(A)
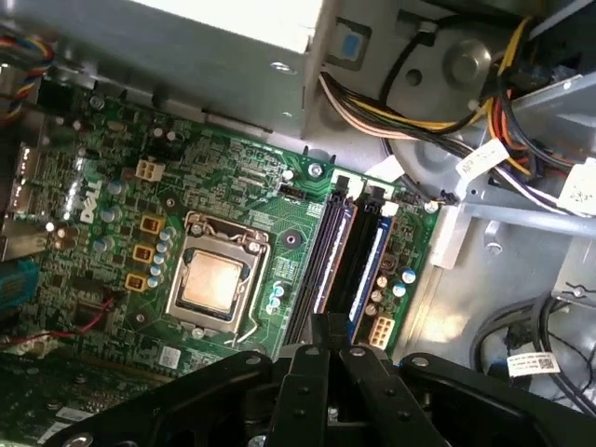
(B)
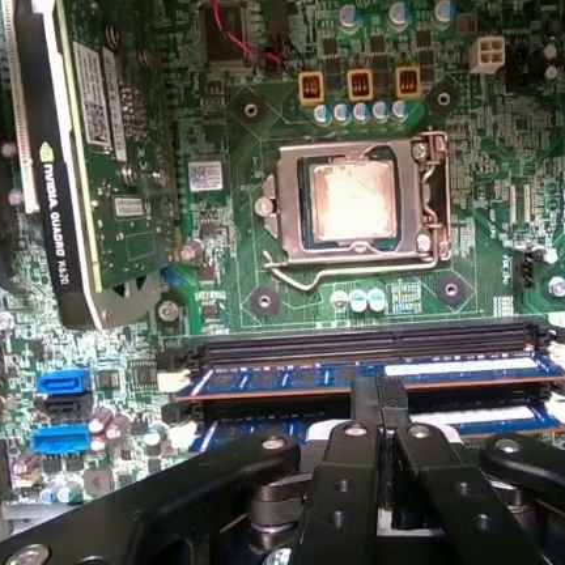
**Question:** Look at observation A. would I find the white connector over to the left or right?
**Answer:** Left

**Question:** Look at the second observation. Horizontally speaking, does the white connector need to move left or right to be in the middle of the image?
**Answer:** Left

